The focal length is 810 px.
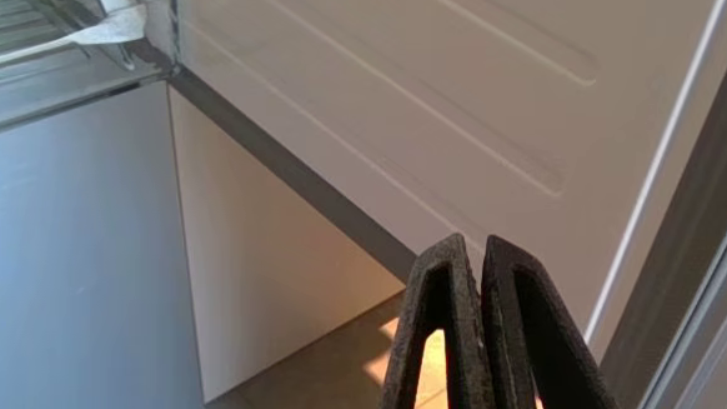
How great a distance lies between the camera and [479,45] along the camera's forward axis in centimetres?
34.0

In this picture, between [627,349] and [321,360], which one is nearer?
[627,349]

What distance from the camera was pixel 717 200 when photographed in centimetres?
28.4

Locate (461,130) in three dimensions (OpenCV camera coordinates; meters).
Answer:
(0.044, -0.033, 0.368)

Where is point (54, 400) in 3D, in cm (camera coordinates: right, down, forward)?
(-33.7, 21.5, 87.4)

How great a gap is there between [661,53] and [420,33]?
120 mm

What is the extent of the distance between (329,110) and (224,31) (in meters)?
0.102

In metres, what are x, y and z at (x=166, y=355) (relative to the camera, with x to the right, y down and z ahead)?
(-0.235, 0.182, 0.959)

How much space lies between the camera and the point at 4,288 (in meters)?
0.760

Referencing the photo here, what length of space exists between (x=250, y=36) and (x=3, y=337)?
1.566ft

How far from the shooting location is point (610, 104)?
0.301 meters

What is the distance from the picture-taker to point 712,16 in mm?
260

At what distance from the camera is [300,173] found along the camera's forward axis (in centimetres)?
49.5

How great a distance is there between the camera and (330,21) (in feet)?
1.359

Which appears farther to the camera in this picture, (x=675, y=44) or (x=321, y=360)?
(x=321, y=360)

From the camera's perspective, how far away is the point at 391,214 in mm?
433

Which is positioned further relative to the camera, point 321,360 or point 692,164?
point 321,360

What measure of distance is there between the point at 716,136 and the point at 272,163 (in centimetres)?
29.9

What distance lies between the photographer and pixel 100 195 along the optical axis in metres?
0.784

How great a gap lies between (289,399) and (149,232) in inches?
22.17

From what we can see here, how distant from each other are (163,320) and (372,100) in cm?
59.4
